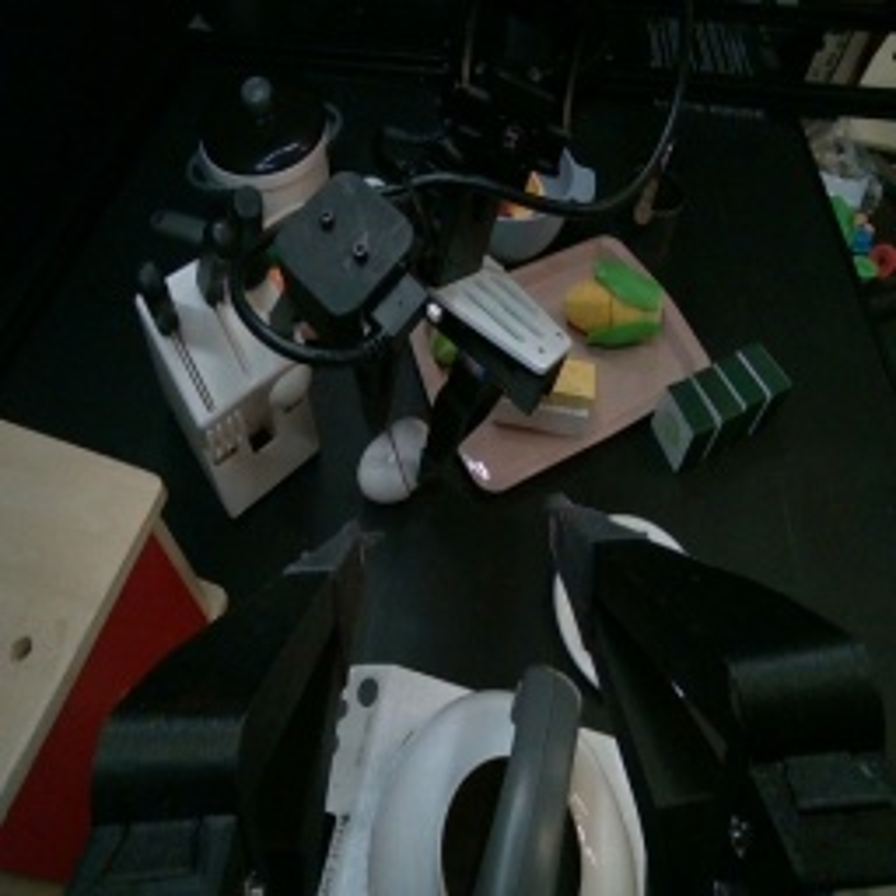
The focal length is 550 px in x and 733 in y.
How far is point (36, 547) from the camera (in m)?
0.248
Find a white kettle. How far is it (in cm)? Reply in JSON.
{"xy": [474, 799], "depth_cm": 19.9}
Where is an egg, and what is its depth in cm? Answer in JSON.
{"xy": [393, 463], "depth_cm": 36.6}
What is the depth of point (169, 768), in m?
0.069
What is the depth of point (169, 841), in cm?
6.8
